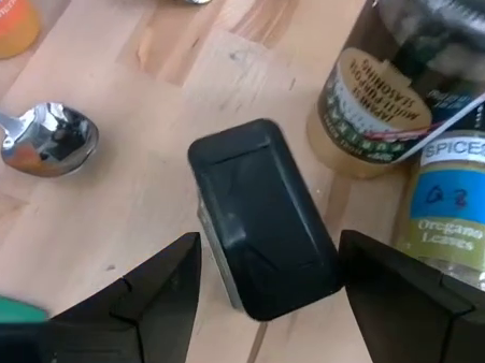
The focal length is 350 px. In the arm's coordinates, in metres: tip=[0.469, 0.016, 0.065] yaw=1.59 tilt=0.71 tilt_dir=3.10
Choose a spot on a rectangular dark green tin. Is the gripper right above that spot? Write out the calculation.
Rectangular dark green tin: at (262, 219)
Spot straight below the gripper: (279, 251)
Gap right in the image ≈ -0.006 m
Gap up in the image ≈ 0.006 m
Image right, in the arm's axes = (cos(yaw), sin(yaw)) = (cos(1.59), sin(1.59)) = (-0.019, 1.000)
Image up, in the arm's axes = (-sin(yaw), cos(yaw)) = (-1.000, -0.019)
Move = gap right × image right + gap up × image up = -0.006 × (-0.019, 1.000) + 0.006 × (-1.000, -0.019) = (-0.006, -0.006) m
Goal = tip + move = (0.469, 0.016) + (-0.006, -0.006) = (0.463, 0.010) m
Length of the move = √((-0.006)² + (-0.006)²) = 0.008 m
Lined up (within 0.02 m)? 0.008 < 0.02, so yes
